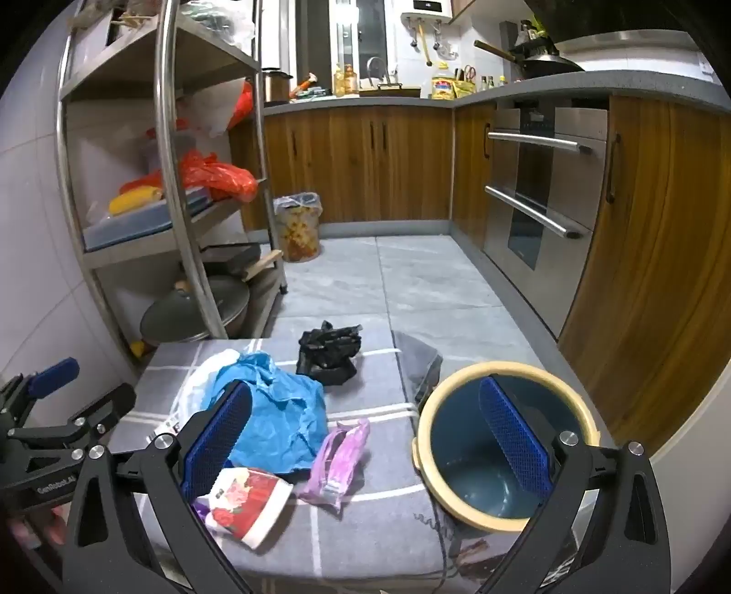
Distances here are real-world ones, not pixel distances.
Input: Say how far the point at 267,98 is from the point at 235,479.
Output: About 1.75 m.
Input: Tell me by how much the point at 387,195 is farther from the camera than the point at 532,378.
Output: About 1.09 m.
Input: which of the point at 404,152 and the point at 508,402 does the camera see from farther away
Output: The point at 404,152.
